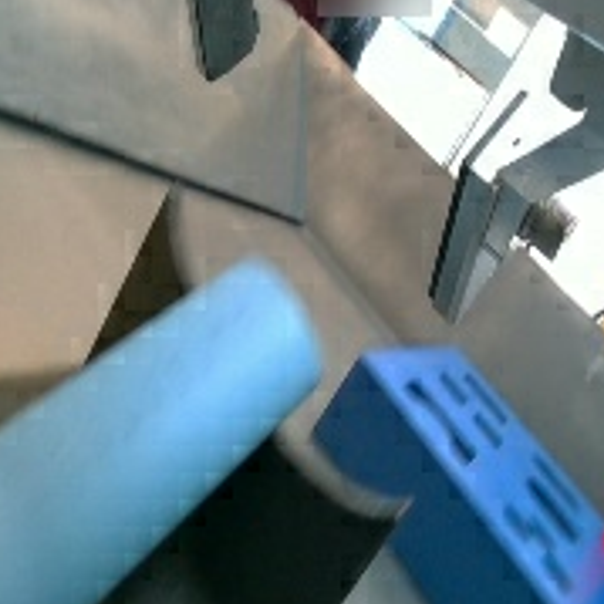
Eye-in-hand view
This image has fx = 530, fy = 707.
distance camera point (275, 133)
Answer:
59.4 cm
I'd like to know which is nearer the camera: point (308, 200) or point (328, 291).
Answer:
point (328, 291)
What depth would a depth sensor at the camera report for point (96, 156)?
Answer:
37.4 cm
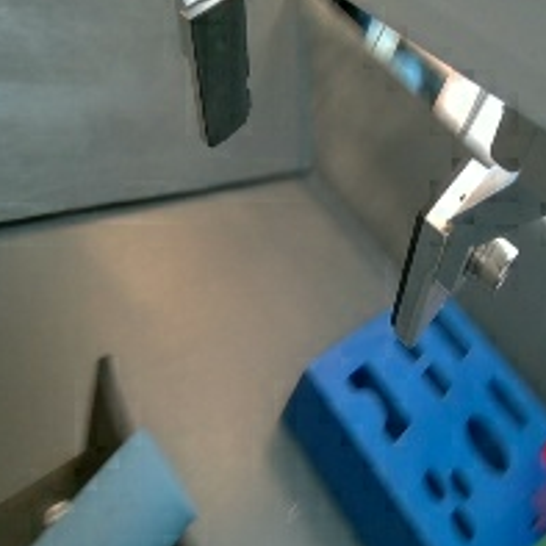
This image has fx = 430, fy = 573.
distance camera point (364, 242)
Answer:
57.5 cm
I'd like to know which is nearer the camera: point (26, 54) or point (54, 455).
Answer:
point (54, 455)
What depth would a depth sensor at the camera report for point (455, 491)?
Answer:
32.3 cm
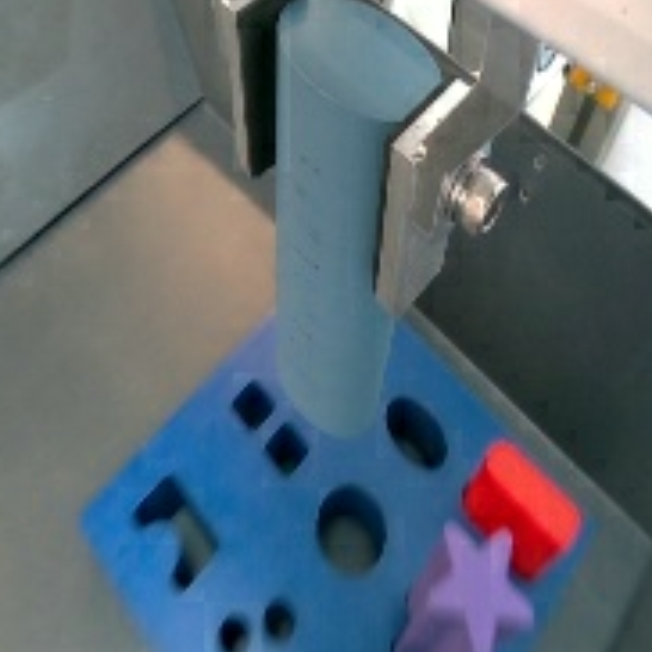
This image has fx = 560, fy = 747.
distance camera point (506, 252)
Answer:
40.5 cm
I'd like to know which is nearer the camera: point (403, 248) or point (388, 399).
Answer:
point (403, 248)
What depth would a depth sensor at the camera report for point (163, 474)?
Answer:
35.4 cm
